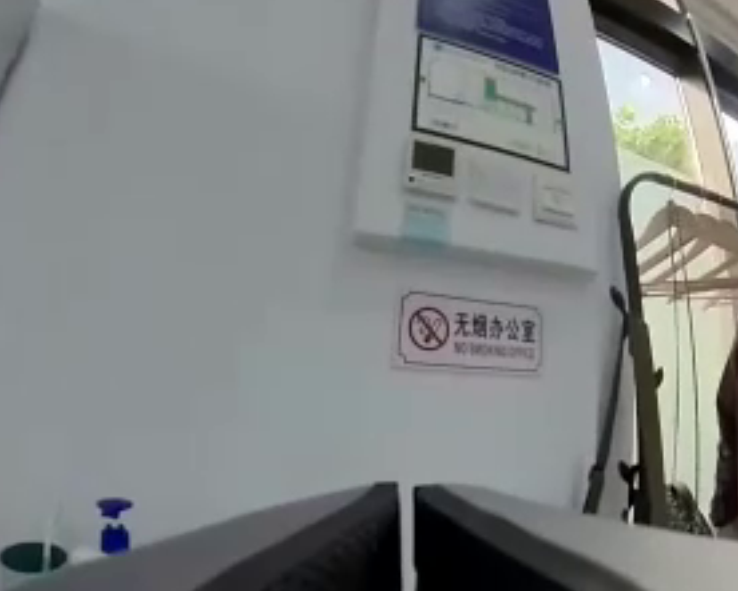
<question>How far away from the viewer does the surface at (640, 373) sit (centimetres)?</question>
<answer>55.3 centimetres</answer>
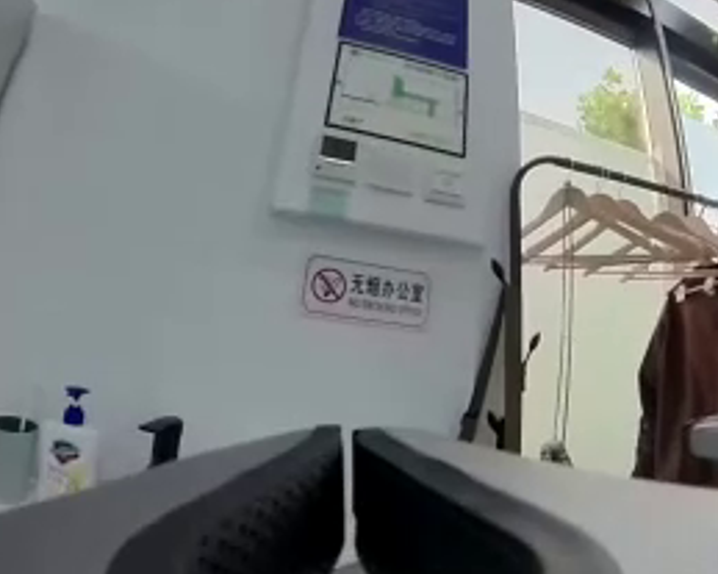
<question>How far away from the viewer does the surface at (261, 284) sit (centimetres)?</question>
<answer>75.4 centimetres</answer>
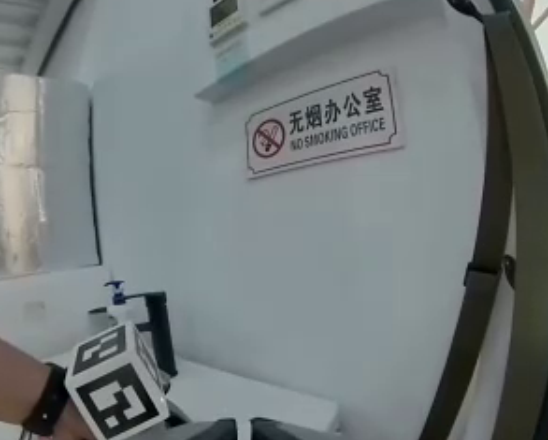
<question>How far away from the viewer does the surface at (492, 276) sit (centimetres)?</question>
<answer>25.2 centimetres</answer>
